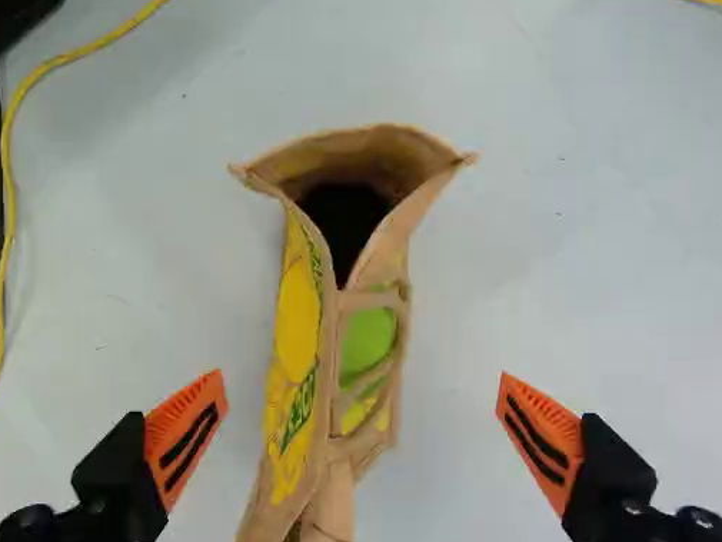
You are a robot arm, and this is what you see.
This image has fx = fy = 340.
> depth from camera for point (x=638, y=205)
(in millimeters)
about 596 mm
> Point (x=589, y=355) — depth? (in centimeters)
about 57 cm
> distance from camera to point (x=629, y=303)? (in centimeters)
about 58 cm
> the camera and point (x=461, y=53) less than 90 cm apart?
yes
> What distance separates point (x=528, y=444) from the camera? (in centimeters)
about 14 cm
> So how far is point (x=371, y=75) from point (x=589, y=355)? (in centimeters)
about 61 cm
